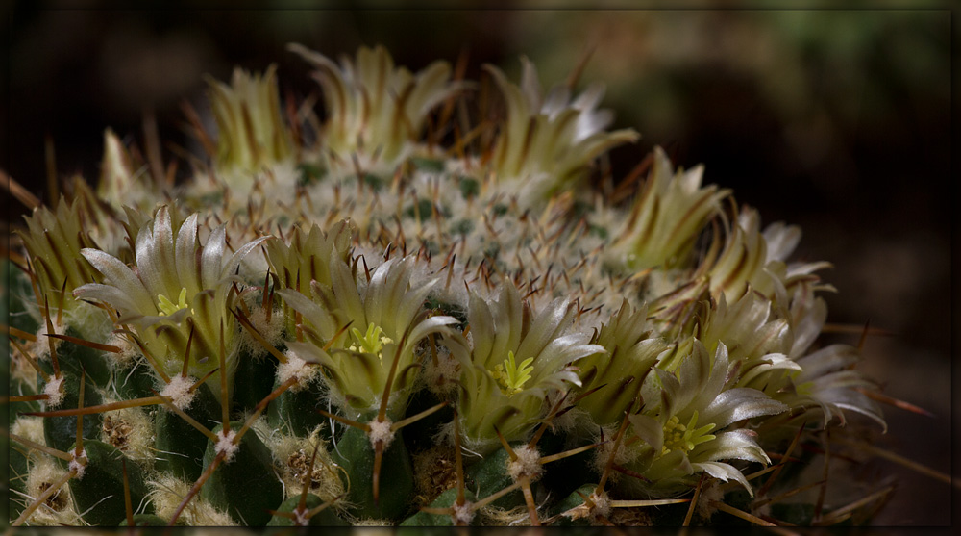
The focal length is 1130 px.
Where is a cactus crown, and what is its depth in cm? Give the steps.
Location: (408, 321)
Edge pixels: (12, 321), (852, 348)
Apparent size = √((852 - 12)² + (348 - 321)²) = 840 px
Real size ≈ 9.3 cm
Depth = focal length · real size / apparent size = 1130 · 9.3 / 840 = 12.5 cm
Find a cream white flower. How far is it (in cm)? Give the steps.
Location: (174, 291)
Edge pixels: (137, 233), (230, 375)
Apparent size = √((230 - 137)² + (375 - 233)²) = 170 px
Real size ≈ 1.8 cm
Depth = focal length · real size / apparent size = 1130 · 1.8 / 170 = 12.0 cm
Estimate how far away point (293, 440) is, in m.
0.121
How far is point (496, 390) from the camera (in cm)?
11.8
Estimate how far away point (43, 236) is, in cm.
12.9
